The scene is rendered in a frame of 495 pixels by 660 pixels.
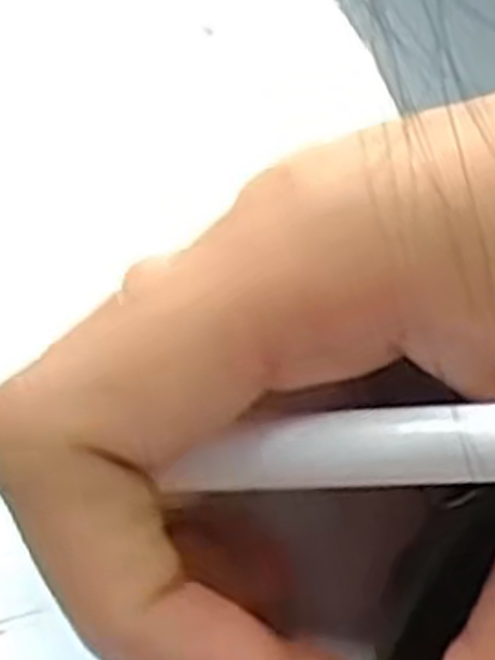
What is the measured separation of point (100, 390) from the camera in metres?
0.129

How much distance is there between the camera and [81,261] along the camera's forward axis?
0.679 meters

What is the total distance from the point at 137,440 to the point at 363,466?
0.088 ft

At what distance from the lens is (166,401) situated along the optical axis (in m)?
0.131

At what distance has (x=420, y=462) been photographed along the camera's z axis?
5.35 inches

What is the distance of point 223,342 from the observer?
13.1 centimetres

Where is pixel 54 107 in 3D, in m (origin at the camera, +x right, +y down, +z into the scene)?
(-0.099, -0.114, 0.638)

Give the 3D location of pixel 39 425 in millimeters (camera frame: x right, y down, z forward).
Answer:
(-22, 10, 129)

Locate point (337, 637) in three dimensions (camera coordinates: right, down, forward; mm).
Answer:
(13, 45, 170)

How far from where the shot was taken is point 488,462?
133mm

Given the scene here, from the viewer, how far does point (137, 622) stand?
132 mm

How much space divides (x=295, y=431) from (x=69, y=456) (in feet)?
0.087

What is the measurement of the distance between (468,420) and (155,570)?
0.039 m

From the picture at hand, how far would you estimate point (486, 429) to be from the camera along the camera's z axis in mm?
133

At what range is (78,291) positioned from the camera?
675 millimetres
